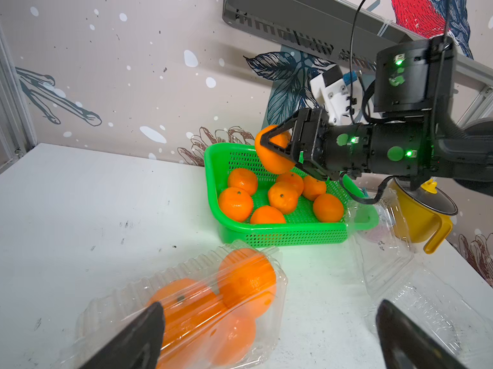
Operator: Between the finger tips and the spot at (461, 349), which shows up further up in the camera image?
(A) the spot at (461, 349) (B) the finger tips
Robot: (B)
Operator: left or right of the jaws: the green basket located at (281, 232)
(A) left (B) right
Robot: (B)
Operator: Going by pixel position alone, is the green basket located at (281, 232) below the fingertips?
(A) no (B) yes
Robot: (A)
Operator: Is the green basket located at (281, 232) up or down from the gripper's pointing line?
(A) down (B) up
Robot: (A)
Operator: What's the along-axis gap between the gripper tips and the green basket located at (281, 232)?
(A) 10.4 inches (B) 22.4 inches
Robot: (A)
